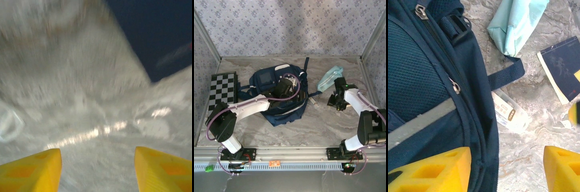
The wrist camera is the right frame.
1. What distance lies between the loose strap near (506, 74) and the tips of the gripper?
0.154 metres
